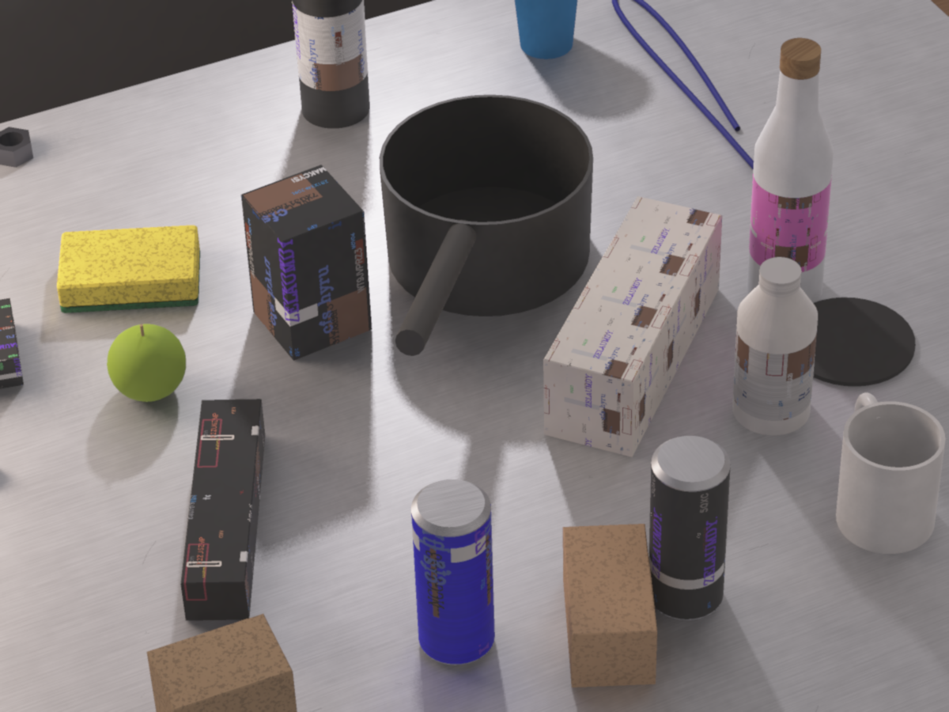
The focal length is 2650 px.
Taking depth into account, the mug at <889, 475> and the can at <453, 571> are 1.0 feet apart.
From the look of it, the mug at <889, 475> is 6.0 feet from the camera.
